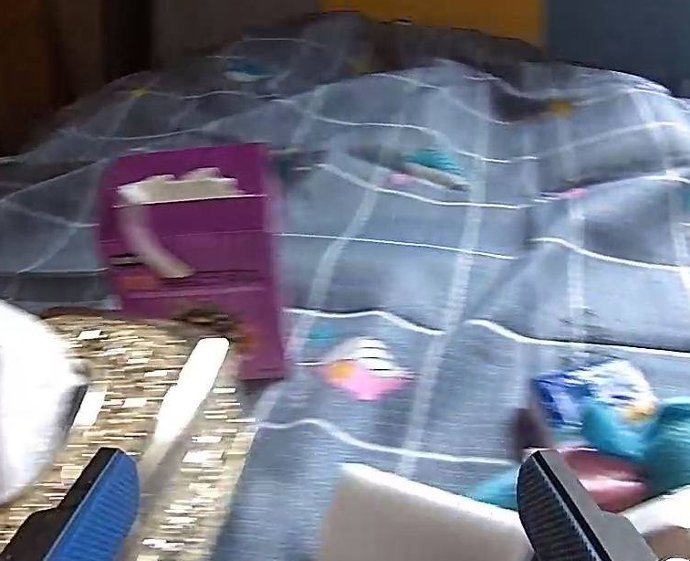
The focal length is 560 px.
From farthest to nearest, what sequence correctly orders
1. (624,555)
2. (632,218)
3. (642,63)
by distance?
(642,63), (632,218), (624,555)

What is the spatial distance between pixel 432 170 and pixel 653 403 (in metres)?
0.373

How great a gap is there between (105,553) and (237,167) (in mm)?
247

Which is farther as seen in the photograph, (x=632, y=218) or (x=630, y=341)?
(x=632, y=218)

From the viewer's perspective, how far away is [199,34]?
40.06 inches

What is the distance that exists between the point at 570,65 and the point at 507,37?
0.124m

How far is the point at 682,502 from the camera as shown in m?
0.213

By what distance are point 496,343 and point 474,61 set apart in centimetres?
60.7

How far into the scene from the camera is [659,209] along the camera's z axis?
47.2 centimetres

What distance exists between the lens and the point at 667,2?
74.6 cm

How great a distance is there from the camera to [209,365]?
25.1 cm

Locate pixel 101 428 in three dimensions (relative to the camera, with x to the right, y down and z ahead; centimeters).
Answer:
(-9.9, 6.0, 20.9)

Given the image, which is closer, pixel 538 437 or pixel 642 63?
pixel 538 437

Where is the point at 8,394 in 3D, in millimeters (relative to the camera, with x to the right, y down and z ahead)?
(-131, 43, 187)

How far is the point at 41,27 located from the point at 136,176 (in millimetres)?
1388

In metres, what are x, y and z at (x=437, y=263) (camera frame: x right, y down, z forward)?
(0.077, -0.014, 0.463)

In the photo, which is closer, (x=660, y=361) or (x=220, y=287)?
(x=220, y=287)

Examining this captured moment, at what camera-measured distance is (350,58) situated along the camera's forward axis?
0.890m

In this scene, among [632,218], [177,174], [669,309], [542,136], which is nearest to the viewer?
[177,174]

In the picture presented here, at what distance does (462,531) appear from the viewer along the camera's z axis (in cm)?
23.5

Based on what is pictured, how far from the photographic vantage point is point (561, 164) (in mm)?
585

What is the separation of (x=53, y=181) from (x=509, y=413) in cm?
54.8

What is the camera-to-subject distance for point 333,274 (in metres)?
0.448
